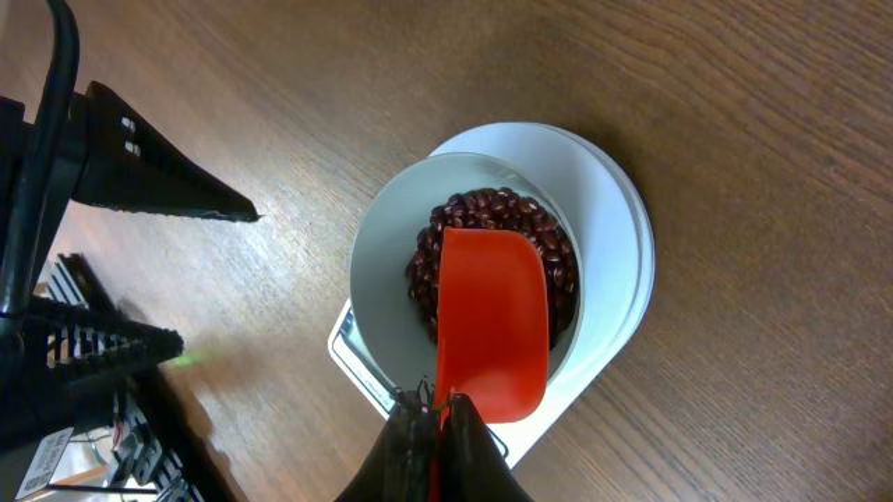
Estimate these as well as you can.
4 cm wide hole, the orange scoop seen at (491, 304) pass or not yes
